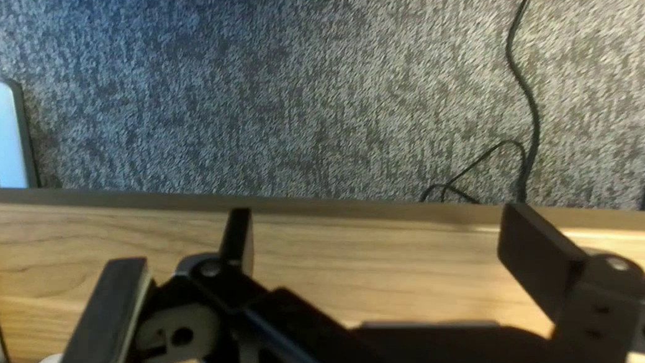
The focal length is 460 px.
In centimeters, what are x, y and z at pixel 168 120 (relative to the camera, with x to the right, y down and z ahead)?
(-34.9, -14.0, 101.3)

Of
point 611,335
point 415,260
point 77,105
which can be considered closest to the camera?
point 611,335

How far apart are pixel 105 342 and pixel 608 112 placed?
105.1 cm

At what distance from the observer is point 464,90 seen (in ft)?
3.08

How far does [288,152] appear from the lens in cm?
101.3

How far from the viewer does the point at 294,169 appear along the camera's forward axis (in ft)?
3.36

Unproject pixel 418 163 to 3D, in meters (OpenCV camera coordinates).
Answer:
(0.206, -0.039, 0.994)

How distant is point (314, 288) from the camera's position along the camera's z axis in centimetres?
20.3

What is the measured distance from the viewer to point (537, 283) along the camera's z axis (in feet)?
0.46

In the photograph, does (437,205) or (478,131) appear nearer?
(437,205)

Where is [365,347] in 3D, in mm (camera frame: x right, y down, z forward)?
(8, 29, 81)

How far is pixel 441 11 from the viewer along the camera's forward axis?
2.945ft

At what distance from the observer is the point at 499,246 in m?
0.17

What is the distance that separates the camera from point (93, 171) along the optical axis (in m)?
1.07

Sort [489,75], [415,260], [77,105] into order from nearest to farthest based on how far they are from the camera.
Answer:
[415,260], [489,75], [77,105]

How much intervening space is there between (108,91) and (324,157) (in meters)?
0.51

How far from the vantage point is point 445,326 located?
0.10 metres

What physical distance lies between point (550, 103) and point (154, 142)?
2.795 ft

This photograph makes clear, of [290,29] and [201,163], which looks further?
[201,163]

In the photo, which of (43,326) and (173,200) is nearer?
(173,200)

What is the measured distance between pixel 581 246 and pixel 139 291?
0.530ft

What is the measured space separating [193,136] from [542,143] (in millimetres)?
747

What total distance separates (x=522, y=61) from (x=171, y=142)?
0.76 metres
